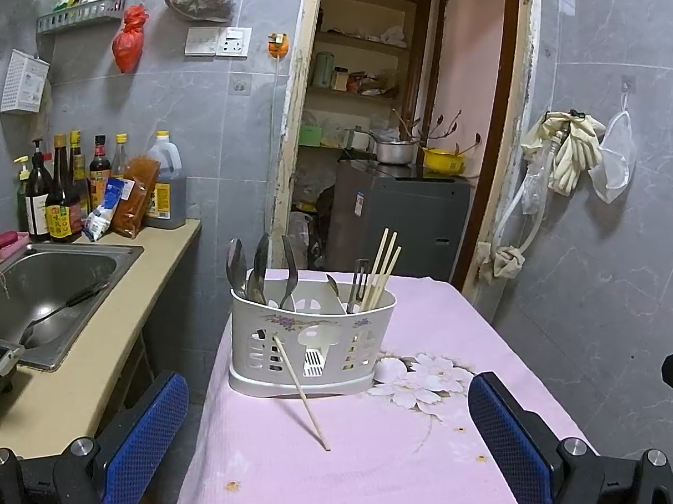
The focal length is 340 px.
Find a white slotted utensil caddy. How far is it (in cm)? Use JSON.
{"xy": [332, 347], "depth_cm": 37.1}
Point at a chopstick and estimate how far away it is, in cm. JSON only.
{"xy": [277, 340], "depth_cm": 35.1}
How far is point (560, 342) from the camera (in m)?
0.867
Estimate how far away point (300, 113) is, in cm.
85.9
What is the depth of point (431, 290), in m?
0.728
